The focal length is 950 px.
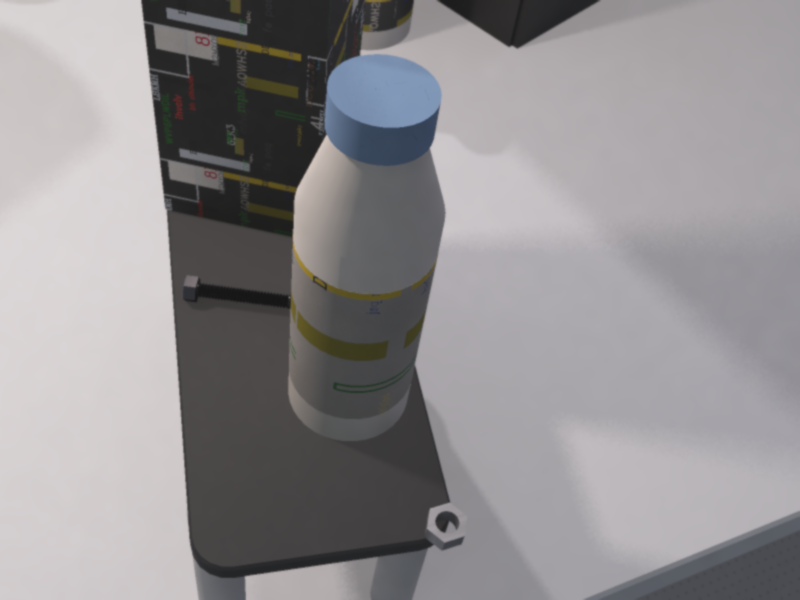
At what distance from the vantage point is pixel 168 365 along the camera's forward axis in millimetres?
473

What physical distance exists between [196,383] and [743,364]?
30.9 centimetres

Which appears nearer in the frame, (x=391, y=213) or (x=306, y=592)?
(x=391, y=213)

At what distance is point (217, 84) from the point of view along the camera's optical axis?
34.5cm

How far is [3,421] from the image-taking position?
44.3 centimetres

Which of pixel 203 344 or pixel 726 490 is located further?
pixel 726 490

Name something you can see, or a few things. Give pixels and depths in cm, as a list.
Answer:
- nut (440, 536): 31.4 cm

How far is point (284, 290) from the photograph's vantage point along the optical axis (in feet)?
1.253

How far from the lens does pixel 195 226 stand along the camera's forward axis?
0.398m

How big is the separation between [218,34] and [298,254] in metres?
0.096

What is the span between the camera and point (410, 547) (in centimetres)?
32.1

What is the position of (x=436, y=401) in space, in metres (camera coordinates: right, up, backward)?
(0.018, -0.051, -0.477)

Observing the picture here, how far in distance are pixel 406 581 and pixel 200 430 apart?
0.352 ft

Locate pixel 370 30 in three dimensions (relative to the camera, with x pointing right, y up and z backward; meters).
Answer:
(-0.020, 0.182, -0.641)

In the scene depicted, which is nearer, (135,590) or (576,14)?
(135,590)

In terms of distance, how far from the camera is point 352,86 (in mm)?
246

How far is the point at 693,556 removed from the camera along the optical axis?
17.28 inches

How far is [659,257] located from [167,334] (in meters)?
0.285
